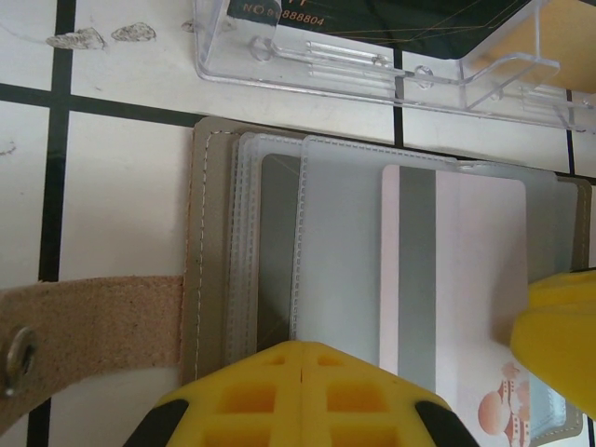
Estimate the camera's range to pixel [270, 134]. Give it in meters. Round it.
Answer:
Roughly 0.10 meters.
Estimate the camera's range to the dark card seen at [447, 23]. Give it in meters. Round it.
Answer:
Roughly 0.12 meters.
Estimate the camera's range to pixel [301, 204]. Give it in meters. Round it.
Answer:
Roughly 0.10 meters.
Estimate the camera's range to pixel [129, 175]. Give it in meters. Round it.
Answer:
Roughly 0.09 meters.
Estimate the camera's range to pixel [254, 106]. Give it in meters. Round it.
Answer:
Roughly 0.11 meters.
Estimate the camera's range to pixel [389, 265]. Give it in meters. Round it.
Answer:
Roughly 0.10 meters.
